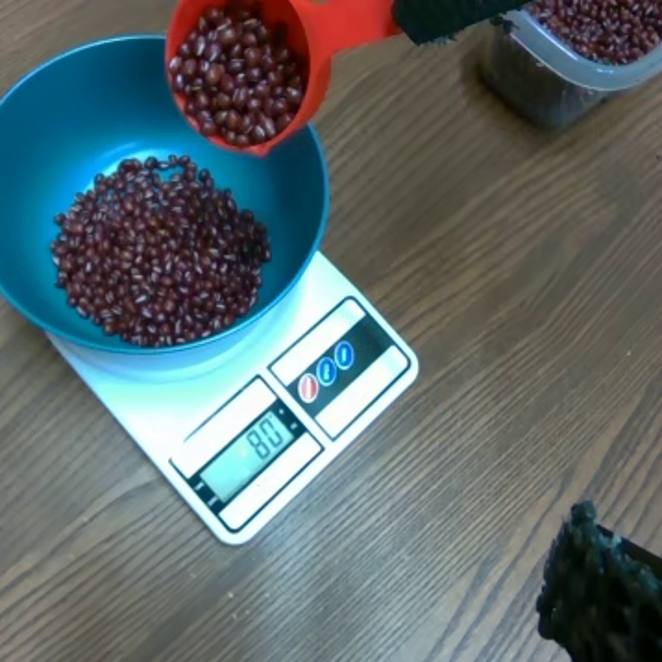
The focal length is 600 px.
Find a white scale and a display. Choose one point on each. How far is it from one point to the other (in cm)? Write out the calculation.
White scale: at (245, 407), depth: about 33.0 cm
Display: at (248, 453), depth: about 32.5 cm
Offset across the image: about 2.5 cm
Depth offset = 33.0 - 32.5 = 0.5 cm
Total distance = sqrt(offset across the image^2 + depth offset^2) = sqrt(2.5^2 + 0.5^2) = 2.5 cm
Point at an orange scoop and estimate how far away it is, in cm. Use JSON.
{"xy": [331, 26], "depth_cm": 20.1}
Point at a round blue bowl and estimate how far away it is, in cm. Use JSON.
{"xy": [84, 117], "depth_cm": 32.3}
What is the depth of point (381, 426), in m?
0.355
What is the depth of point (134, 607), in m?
0.313
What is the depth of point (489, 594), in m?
0.331
